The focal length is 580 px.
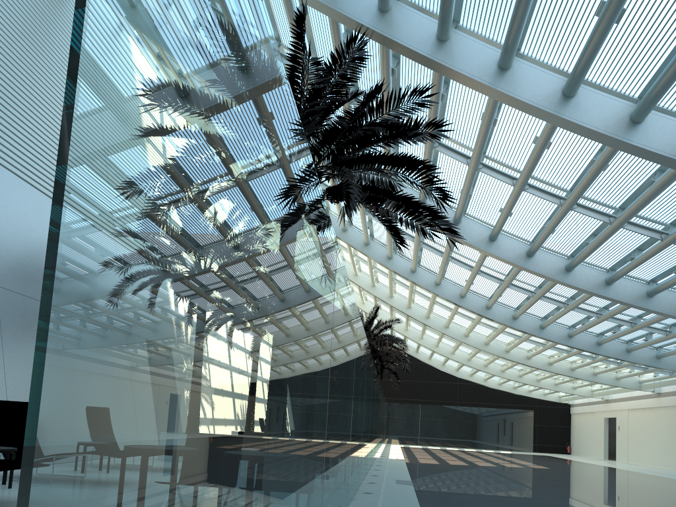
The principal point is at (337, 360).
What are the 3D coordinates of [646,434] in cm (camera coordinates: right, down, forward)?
(1392, 331, 2596)

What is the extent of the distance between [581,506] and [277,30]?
1056cm

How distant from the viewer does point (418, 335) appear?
3203 centimetres

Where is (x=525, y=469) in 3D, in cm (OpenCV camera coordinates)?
(615, 358, 1891)

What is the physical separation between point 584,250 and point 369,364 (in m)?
5.22

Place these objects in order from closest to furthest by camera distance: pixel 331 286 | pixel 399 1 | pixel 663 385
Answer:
1. pixel 331 286
2. pixel 399 1
3. pixel 663 385

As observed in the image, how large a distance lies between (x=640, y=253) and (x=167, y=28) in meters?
12.7

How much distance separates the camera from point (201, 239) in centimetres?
160

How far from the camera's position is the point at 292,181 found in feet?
9.39

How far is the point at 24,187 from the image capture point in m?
11.8

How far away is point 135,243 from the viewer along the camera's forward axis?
3.96 ft

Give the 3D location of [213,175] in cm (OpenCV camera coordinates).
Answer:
(-36, -54, 168)

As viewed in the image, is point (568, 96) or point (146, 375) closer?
point (146, 375)

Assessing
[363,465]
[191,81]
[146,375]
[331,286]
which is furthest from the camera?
[363,465]

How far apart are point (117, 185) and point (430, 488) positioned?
10558 mm

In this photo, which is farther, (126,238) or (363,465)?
(363,465)

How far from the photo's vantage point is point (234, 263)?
1.92m

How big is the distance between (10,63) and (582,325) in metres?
16.5

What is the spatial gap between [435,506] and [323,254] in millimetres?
5609

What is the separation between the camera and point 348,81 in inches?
309

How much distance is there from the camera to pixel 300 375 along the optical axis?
335 centimetres

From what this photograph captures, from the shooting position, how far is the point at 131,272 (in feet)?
3.92

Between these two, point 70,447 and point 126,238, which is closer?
point 70,447
